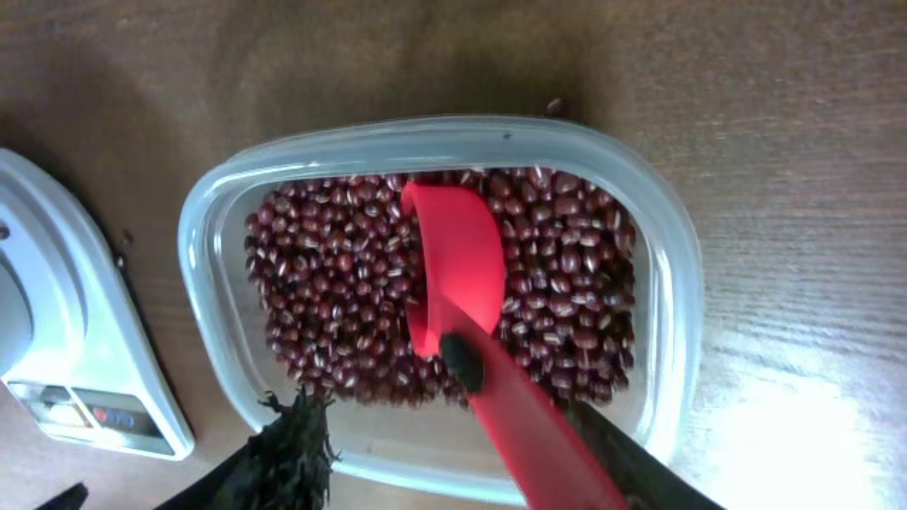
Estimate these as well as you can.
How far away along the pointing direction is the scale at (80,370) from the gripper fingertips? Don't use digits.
One hundred sixty-six millimetres.
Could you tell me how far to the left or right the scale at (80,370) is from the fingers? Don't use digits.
Two hundred forty-three millimetres to the left.
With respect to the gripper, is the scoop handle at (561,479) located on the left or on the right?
Right.
